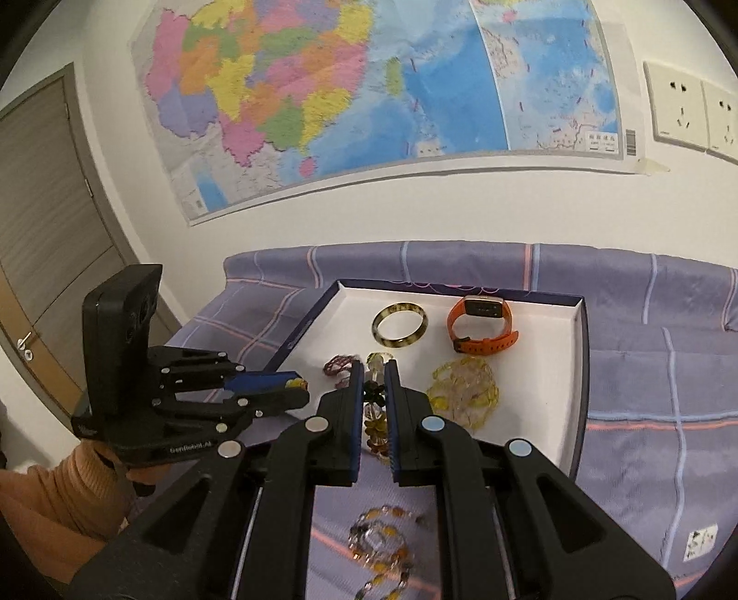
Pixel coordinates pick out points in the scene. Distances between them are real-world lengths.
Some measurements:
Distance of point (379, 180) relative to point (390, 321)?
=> Just about 18.3 cm.
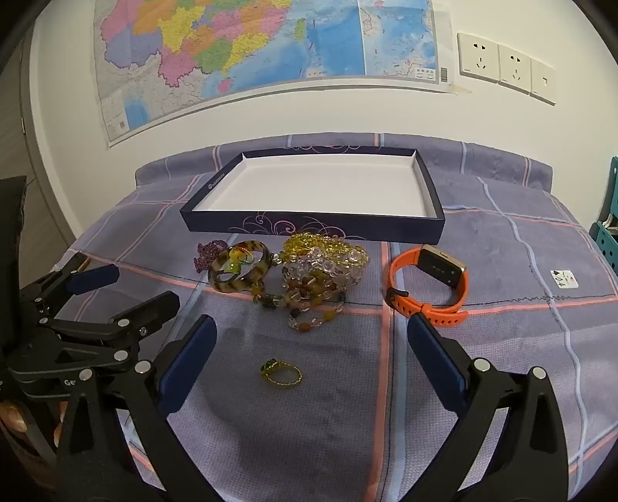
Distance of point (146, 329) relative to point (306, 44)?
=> Just about 46.7 cm.
